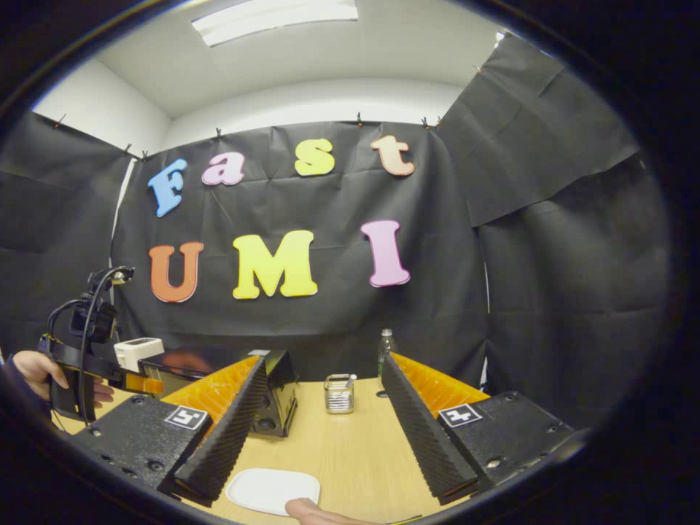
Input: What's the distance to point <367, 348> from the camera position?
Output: From the viewpoint of this photo, point <367, 348> is 877 mm away.
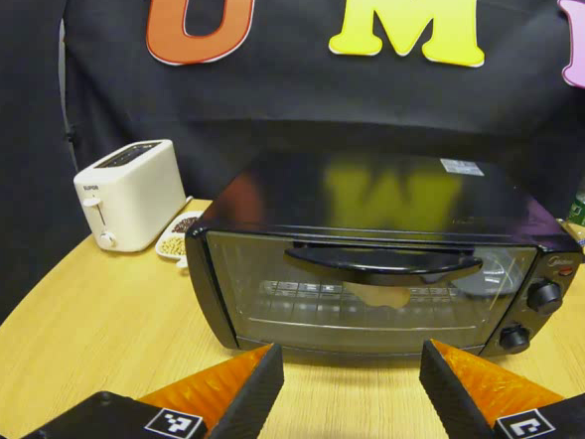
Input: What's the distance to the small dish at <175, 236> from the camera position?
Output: From the viewpoint of this photo, the small dish at <175, 236> is 510 mm away.
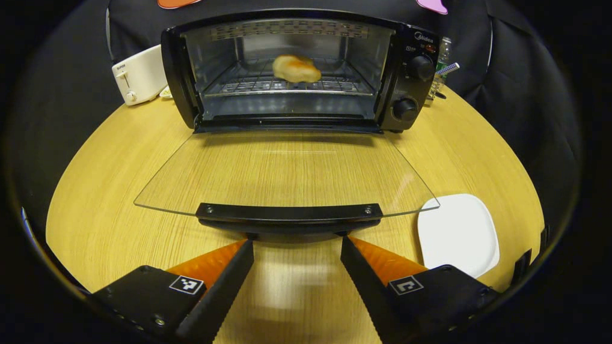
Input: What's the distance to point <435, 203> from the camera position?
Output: From the viewpoint of this photo, point <435, 203> is 182 mm away.
